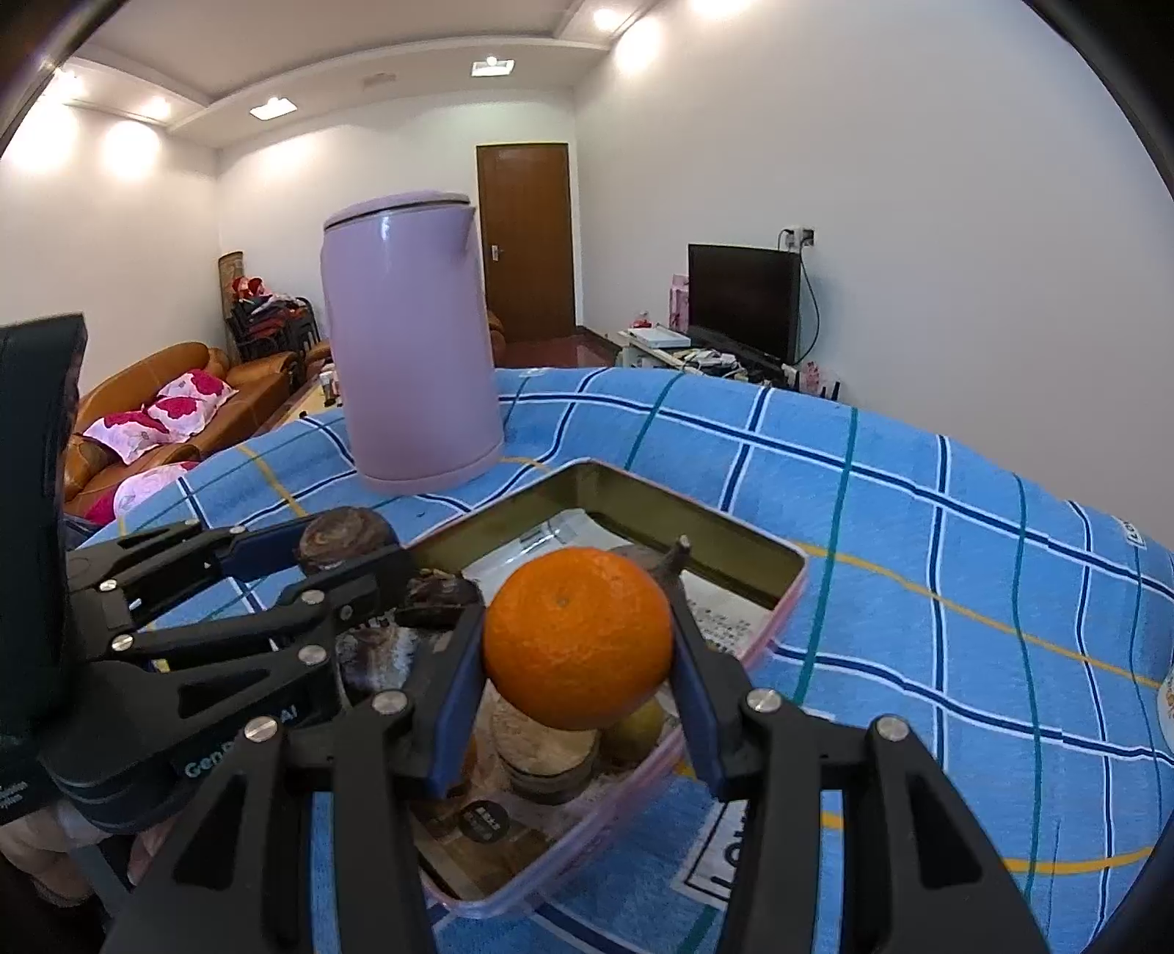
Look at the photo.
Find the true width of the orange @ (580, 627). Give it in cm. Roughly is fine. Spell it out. four centimetres
